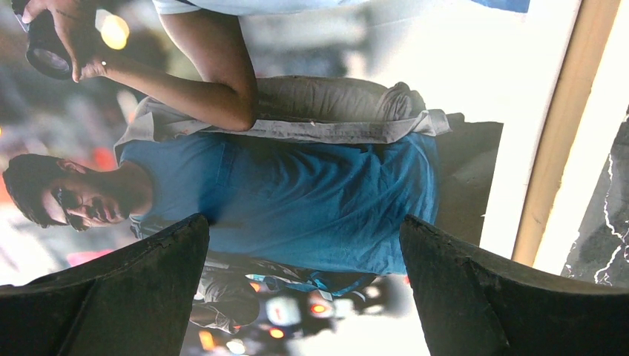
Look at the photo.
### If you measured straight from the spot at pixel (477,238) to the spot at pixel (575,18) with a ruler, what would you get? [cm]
9.7

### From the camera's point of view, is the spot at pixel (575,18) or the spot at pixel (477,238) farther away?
spot at pixel (477,238)

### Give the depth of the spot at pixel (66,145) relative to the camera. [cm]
12.9

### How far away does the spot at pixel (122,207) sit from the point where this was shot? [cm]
14.5

